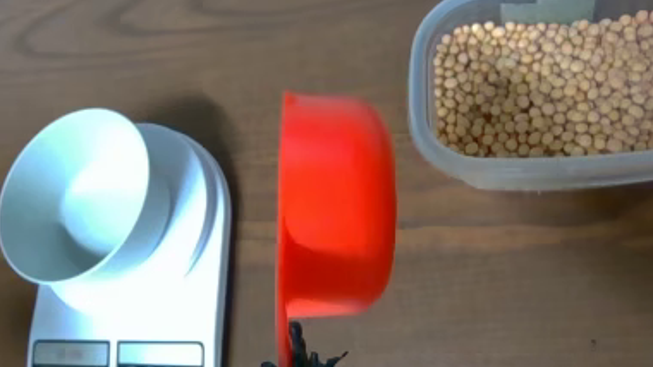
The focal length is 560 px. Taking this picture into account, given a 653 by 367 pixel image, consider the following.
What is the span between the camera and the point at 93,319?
0.37 metres

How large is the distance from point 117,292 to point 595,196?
0.30 meters

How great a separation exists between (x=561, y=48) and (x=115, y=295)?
313mm

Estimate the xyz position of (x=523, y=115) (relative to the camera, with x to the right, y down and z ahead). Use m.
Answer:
(0.104, -0.036, 0.310)

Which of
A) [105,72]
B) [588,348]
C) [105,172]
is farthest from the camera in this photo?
[105,72]

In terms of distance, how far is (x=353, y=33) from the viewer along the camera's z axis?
43.0 cm

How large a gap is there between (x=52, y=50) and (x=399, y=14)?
0.33 meters

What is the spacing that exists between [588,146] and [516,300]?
0.310 ft

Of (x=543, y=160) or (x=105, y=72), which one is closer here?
(x=543, y=160)

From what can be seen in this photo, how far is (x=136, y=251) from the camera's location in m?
0.34

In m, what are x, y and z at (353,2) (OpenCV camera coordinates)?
(0.019, -0.139, 0.441)

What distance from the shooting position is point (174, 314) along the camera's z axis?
1.172 ft

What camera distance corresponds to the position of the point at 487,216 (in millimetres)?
349

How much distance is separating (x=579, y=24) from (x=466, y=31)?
0.06m

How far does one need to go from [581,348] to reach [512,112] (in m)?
0.13

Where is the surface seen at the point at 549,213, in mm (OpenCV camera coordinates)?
(130, 18, 340)

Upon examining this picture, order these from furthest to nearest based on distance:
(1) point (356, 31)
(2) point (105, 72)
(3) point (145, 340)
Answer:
(2) point (105, 72), (1) point (356, 31), (3) point (145, 340)

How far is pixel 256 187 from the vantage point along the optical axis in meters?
0.40

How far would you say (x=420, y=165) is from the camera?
374 millimetres

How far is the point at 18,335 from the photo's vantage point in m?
0.41

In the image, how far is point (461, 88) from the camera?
32.8cm

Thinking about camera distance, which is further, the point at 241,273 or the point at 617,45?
the point at 241,273

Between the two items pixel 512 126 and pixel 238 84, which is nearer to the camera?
pixel 512 126
